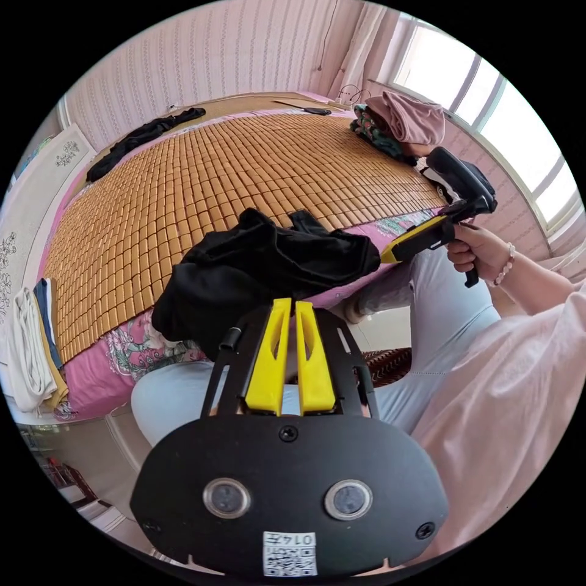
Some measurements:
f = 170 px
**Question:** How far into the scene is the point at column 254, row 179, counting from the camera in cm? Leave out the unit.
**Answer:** 37.7

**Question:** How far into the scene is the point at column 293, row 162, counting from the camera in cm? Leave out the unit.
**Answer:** 42.4

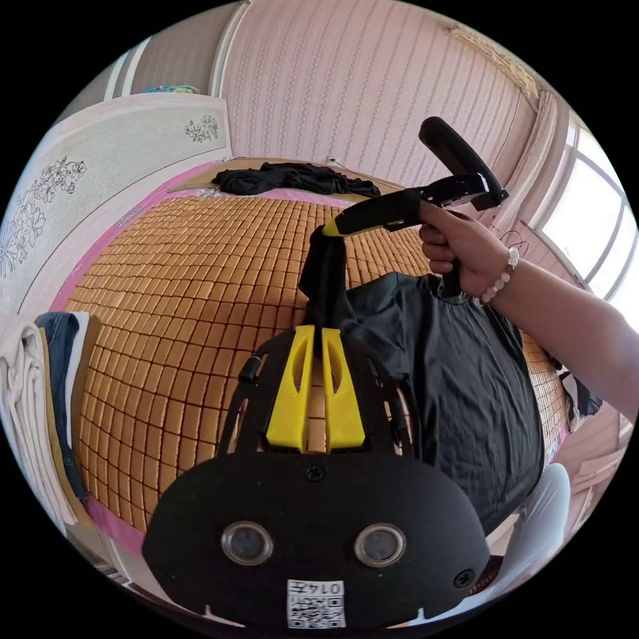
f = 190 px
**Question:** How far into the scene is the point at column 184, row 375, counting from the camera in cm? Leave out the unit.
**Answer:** 20.7

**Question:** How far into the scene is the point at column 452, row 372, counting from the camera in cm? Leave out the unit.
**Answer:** 30.1

